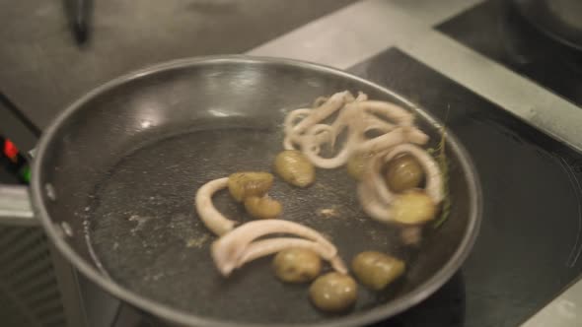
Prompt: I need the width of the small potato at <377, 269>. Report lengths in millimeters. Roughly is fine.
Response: roughly 25 mm

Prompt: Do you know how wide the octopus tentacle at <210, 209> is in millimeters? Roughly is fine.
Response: roughly 13 mm

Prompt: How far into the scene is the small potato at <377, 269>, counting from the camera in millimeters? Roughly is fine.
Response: roughly 591 mm

